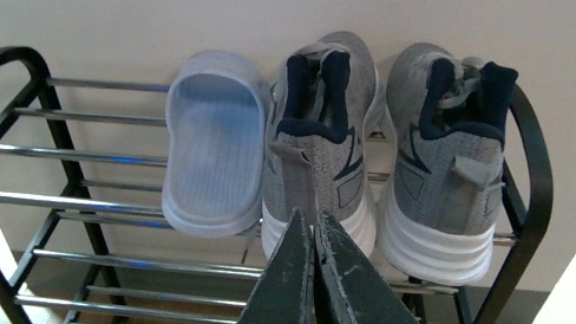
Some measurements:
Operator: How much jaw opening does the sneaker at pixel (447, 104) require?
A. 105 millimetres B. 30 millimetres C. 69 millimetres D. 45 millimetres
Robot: C. 69 millimetres
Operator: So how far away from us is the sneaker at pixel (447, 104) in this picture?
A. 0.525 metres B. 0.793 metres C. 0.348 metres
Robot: C. 0.348 metres
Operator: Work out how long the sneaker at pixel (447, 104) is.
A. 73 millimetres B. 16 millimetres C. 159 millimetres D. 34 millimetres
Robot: C. 159 millimetres
